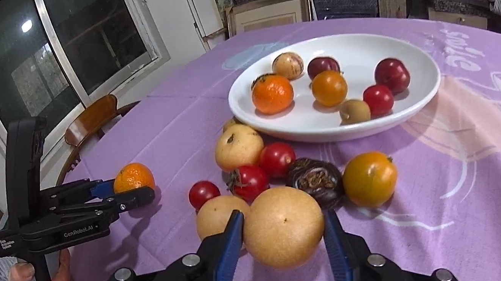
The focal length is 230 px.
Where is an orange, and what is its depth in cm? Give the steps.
Position in the image: (273, 92)
Edge pixels: (252, 94), (293, 94)
Size in pixels = 293 - 252 = 41 px
True size: about 4.5 cm
Distance = focal length * true size / size in pixels = 230 * 4.5 / 41 = 25.2 cm
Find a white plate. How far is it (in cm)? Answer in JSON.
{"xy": [357, 53], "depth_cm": 32.2}
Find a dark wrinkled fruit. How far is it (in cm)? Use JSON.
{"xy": [317, 178], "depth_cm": 16.6}
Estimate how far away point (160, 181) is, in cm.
25.0
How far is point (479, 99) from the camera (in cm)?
20.3
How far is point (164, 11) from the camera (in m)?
1.120
